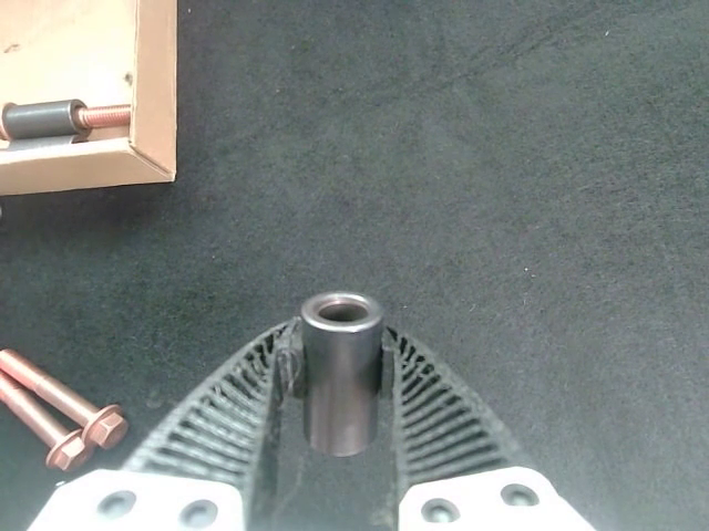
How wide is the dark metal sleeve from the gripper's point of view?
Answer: 0.019 meters
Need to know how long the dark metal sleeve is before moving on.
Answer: 0.041 meters
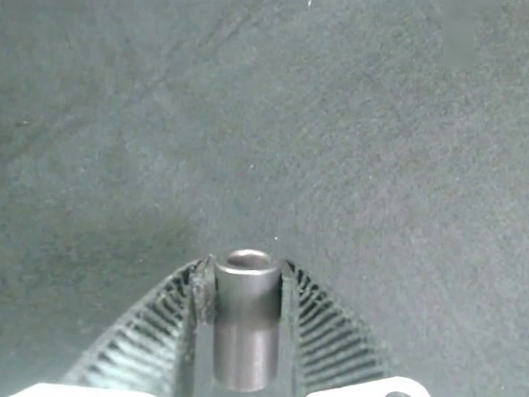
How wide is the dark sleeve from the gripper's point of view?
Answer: 0.019 meters
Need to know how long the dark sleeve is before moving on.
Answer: 0.042 meters
